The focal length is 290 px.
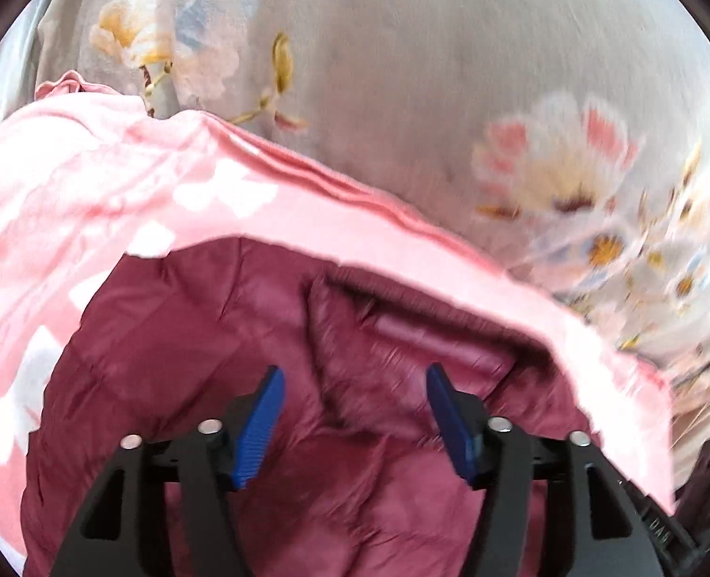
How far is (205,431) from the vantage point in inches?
2.69

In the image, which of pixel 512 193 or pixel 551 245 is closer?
pixel 512 193

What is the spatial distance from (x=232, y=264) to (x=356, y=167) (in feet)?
0.63

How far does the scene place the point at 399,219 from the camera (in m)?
0.35

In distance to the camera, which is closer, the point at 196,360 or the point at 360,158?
the point at 196,360

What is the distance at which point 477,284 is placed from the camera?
342 mm

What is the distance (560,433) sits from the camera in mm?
223

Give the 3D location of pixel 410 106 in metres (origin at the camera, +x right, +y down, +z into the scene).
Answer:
(0.055, -0.177, 0.241)

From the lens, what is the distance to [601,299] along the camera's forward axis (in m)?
0.40

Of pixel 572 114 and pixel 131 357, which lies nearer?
pixel 131 357

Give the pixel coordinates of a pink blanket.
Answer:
(95,198)

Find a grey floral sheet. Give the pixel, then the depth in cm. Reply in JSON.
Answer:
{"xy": [401, 80], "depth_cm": 22.1}

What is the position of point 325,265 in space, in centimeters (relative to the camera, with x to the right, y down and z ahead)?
(-2.3, -1.8, 22.5)

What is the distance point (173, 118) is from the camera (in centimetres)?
27.2

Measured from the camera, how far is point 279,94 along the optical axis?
0.870ft

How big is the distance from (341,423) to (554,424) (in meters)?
0.23

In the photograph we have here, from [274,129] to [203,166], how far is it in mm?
96

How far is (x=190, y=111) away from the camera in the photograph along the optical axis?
0.29 meters

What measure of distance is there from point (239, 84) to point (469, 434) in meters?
0.38
